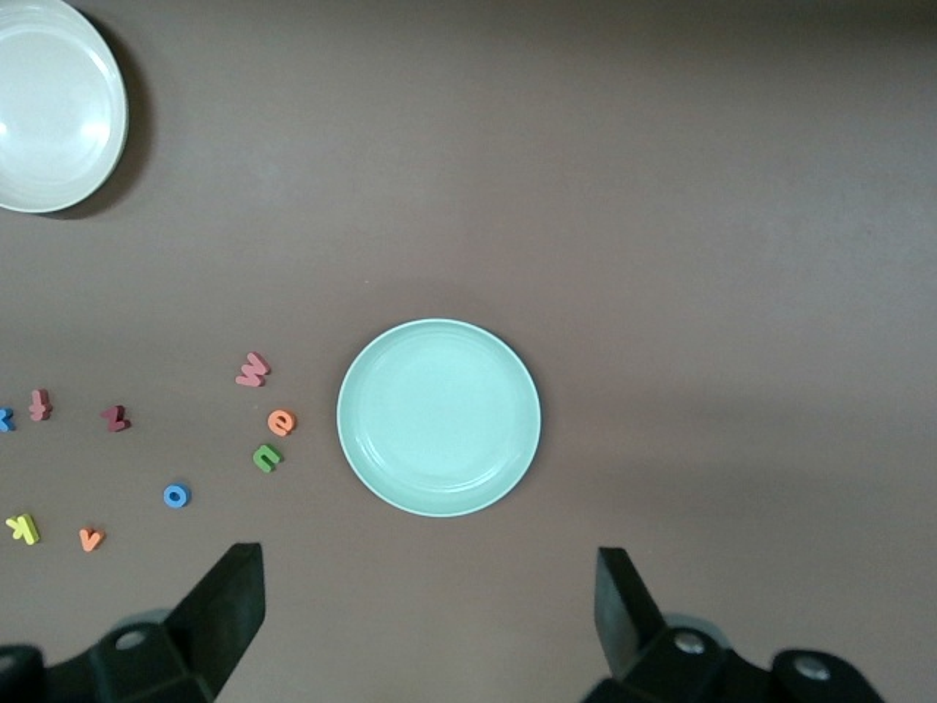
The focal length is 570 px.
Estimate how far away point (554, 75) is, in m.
0.520
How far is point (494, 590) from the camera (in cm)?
60.3
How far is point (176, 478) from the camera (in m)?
0.604
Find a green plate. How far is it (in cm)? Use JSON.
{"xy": [441, 418], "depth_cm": 57.2}
